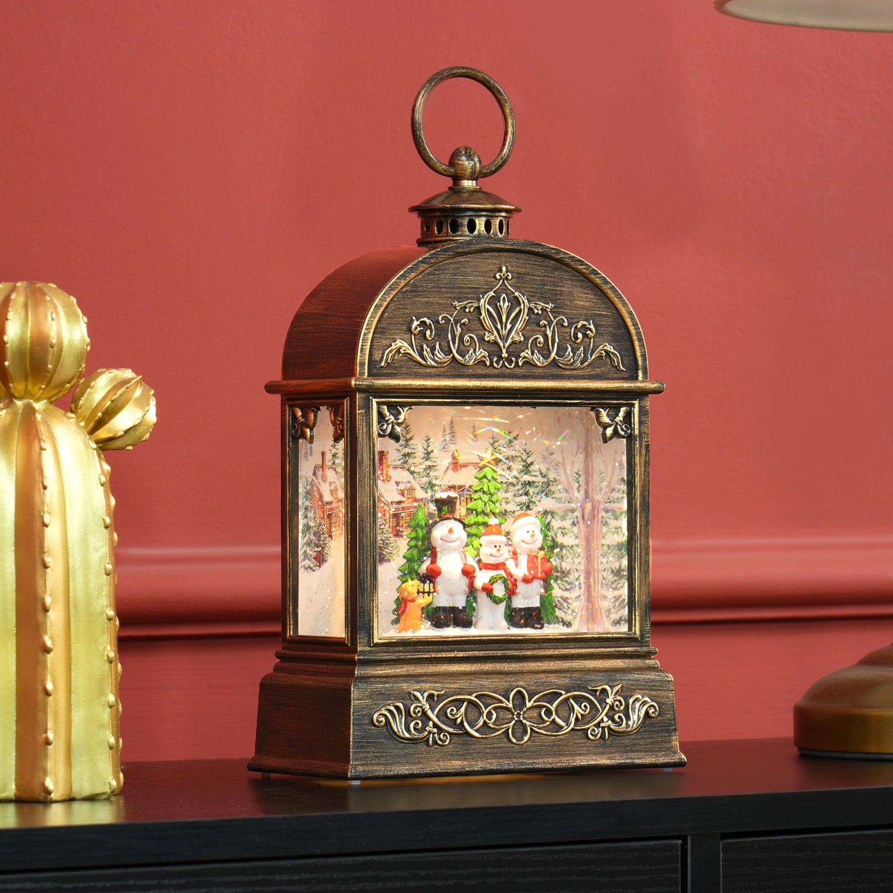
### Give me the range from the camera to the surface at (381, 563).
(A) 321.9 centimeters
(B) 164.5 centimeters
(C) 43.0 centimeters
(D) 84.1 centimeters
(D) 84.1 centimeters

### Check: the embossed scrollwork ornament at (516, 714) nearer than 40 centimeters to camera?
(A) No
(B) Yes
(A) No

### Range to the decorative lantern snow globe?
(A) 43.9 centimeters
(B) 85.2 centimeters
(B) 85.2 centimeters

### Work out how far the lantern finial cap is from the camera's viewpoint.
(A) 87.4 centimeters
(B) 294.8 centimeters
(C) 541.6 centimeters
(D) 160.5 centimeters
(A) 87.4 centimeters

